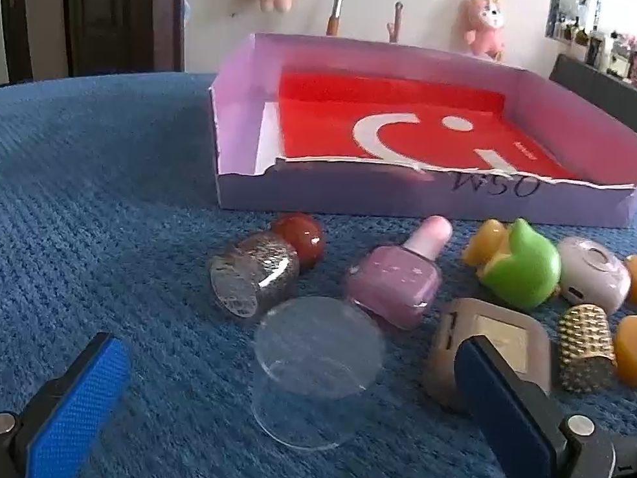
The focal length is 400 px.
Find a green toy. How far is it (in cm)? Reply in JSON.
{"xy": [517, 262], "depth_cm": 15.5}
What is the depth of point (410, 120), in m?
0.368
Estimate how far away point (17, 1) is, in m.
2.594
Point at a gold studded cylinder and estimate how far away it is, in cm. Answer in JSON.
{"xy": [585, 355], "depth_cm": 11.6}
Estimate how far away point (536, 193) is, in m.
0.206
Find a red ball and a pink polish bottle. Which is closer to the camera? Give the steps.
Red ball: pixel (298, 227), depth ≈ 17.5 cm
Pink polish bottle: pixel (395, 282), depth ≈ 15.3 cm
Comparison: 15.3 < 17.5
Answer: pink polish bottle
